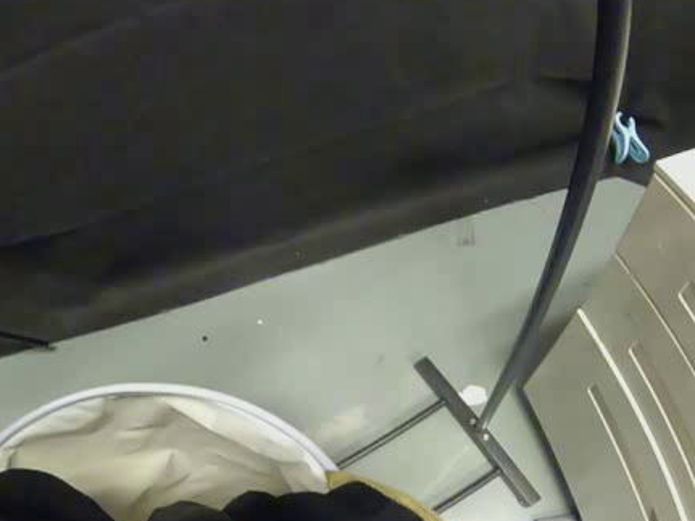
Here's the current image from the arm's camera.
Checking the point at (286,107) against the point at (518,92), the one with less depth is the point at (286,107).
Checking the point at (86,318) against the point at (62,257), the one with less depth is the point at (62,257).
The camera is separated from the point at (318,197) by 37.8 in.
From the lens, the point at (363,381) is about 37.1 in away.
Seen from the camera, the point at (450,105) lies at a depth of 34.9 in.
